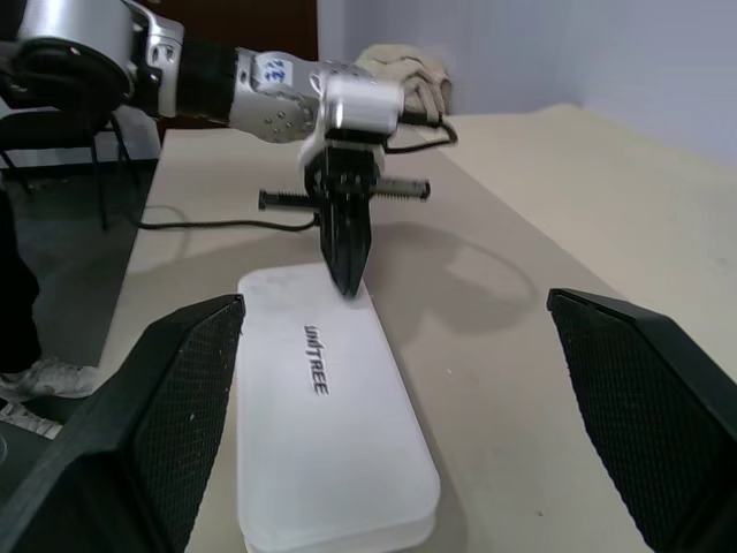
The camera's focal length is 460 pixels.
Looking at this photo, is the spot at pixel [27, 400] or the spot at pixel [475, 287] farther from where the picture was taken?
The spot at pixel [27, 400].
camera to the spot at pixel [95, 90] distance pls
10.9 inches.
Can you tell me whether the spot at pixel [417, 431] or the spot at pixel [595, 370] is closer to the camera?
The spot at pixel [595, 370].
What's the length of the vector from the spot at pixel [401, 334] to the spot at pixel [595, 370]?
9.4 inches.
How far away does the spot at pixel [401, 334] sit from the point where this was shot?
12.6 inches.
